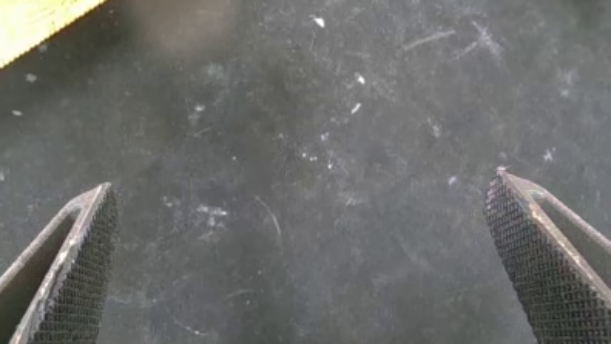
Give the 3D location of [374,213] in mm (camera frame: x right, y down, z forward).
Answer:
(35, 22, 260)

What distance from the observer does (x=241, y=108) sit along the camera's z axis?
0.251 m

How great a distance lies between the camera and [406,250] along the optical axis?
0.261 m

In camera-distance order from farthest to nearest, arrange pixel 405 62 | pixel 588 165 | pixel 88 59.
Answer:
pixel 588 165
pixel 405 62
pixel 88 59

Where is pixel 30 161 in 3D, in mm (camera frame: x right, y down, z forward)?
(-126, -5, 219)

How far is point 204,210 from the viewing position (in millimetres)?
237

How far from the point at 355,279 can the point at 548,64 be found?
0.172 metres

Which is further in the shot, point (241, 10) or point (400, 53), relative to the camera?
point (400, 53)

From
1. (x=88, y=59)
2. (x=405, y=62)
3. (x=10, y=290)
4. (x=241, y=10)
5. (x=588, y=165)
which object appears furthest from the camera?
(x=588, y=165)

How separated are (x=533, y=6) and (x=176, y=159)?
22.5cm

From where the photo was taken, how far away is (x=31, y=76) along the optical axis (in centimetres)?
22.5

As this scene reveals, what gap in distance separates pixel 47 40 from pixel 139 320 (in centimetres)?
13.8

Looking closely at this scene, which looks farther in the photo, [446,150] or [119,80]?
[446,150]

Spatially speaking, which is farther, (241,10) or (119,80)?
(241,10)

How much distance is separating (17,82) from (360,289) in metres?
0.192

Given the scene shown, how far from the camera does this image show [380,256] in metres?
0.257

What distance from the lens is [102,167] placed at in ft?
0.746

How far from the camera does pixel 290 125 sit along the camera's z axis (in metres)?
0.256

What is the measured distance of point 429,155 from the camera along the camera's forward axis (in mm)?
274

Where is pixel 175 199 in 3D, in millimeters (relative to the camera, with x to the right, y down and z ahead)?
(-63, 13, 234)

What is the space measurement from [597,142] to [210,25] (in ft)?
0.760

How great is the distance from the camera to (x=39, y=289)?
78mm

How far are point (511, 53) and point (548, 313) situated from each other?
0.232 m
